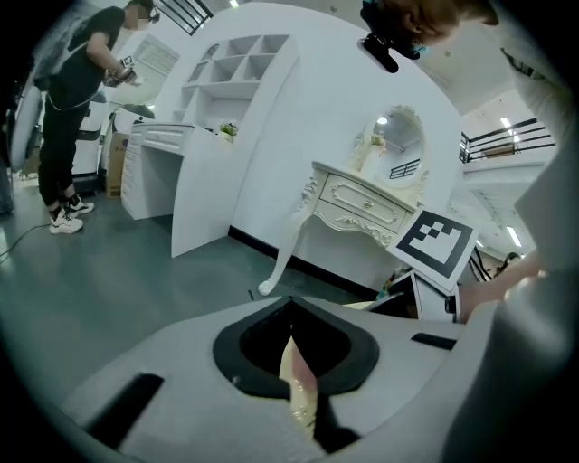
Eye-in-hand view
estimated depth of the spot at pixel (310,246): 109.1 centimetres
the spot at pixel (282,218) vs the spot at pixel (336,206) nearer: The spot at pixel (336,206)
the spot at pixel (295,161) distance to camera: 98.2 centimetres
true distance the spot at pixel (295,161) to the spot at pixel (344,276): 102.1 centimetres
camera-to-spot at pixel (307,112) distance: 87.7 centimetres
